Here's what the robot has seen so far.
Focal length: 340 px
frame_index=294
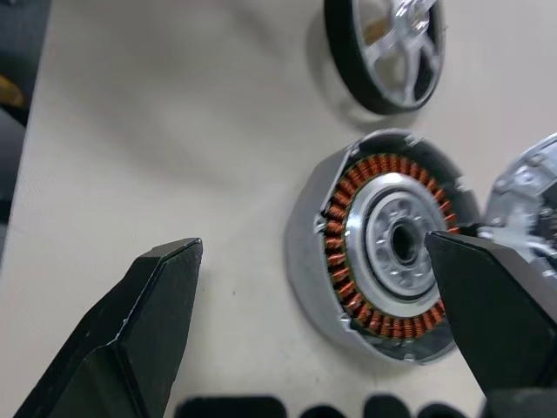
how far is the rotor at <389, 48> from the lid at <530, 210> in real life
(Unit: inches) 3.7
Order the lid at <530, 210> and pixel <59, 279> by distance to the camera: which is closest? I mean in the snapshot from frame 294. pixel <59, 279>
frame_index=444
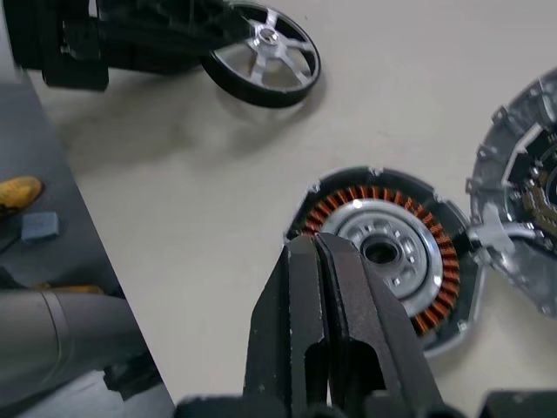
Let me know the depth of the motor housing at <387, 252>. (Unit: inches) 6.4
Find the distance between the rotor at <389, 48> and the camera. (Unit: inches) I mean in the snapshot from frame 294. 6.2
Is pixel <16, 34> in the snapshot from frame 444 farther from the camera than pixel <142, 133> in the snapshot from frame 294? Yep
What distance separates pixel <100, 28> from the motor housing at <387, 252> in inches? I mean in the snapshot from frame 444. 6.7
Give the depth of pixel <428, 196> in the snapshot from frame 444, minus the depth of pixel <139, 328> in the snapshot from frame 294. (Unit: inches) 4.5
